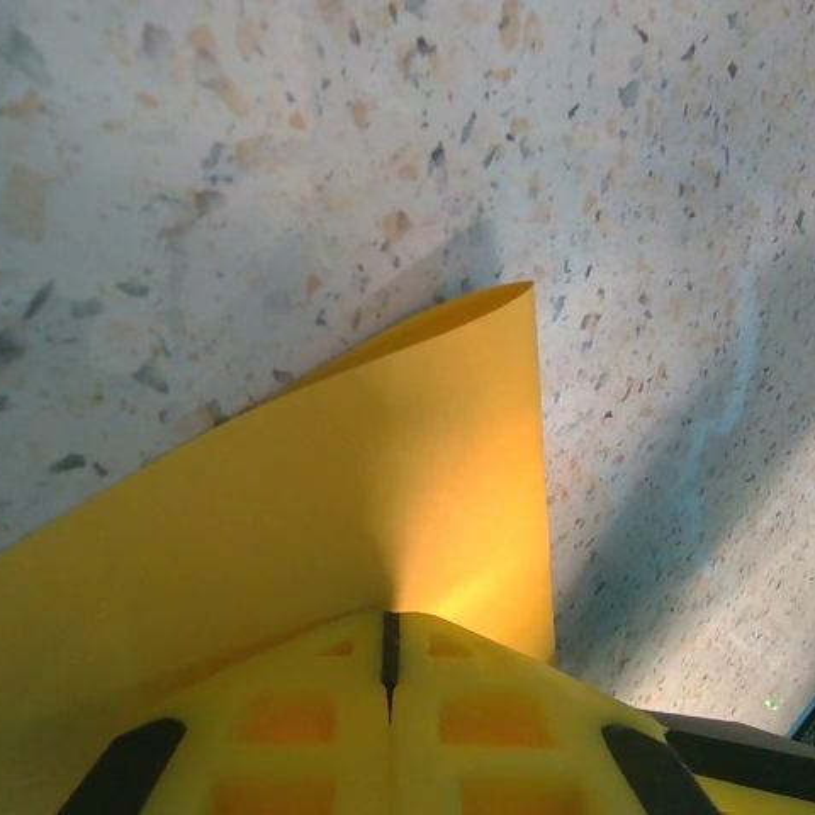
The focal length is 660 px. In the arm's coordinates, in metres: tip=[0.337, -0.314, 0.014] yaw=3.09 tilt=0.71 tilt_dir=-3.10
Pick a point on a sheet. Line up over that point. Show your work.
Sheet: at (348, 493)
Going straight down, the gripper lands at: (379, 639)
Gap right in the picture ≈ -0.006 m
Gap up in the picture ≈ 0.028 m
Picture right, in the arm's axes = (cos(yaw), sin(yaw)) = (cos(3.09), sin(3.09)) = (-0.999, 0.052)
Picture up, in the arm's axes = (-sin(yaw), cos(yaw)) = (-0.052, -0.999)
Move = gap right · picture right + gap up · picture up = -0.006 · (-0.999, 0.052) + 0.028 · (-0.052, -0.999) = (0.005, -0.028) m
Target = tip + move = (0.337, -0.314) + (0.005, -0.028) = (0.342, -0.342) m
Length of the move = √(0.005² + (-0.028)²) = 0.028 m
Lined up before the move (within 0.02 m)? 0.028 ≥ 0.02, so no
